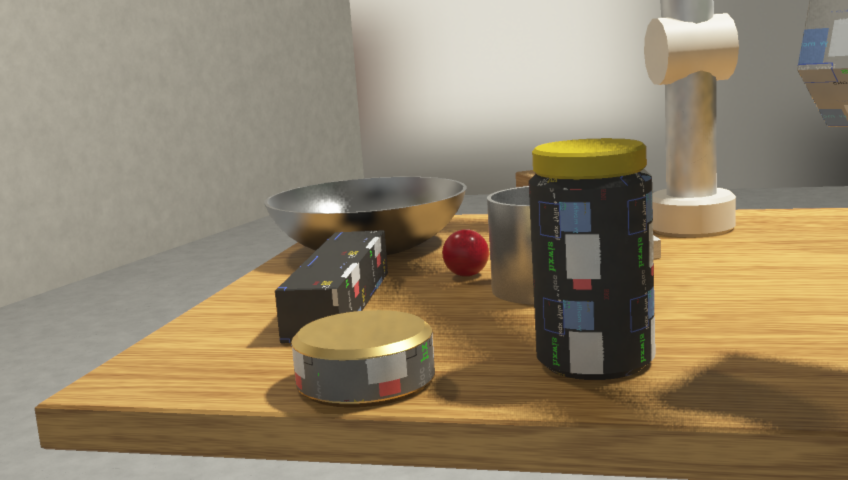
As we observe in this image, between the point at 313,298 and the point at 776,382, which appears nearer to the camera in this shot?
the point at 776,382

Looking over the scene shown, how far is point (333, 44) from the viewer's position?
5.780 metres

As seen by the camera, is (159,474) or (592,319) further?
(159,474)

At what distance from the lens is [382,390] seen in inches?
22.42

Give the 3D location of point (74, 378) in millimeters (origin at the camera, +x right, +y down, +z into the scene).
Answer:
(-1020, 404, 2917)

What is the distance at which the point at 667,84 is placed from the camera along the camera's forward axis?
36.72 inches

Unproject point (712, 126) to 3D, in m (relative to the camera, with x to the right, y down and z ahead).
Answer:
(0.268, -0.105, 0.929)

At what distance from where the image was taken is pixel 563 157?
56.5 cm

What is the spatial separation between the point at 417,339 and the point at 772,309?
0.275 meters

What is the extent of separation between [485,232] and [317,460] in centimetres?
47.7

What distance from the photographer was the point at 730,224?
0.938m

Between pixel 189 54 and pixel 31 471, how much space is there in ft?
9.073

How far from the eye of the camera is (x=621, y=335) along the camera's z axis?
22.83 inches

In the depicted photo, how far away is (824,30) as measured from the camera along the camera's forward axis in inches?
21.31

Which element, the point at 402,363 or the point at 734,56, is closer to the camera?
the point at 402,363

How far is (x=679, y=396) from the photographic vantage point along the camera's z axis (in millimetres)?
558

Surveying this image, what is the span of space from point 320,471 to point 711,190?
1.460 meters

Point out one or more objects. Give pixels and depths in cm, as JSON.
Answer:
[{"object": "jar", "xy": [593, 257], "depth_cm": 56.9}, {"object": "ball", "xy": [465, 252], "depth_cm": 82.6}]
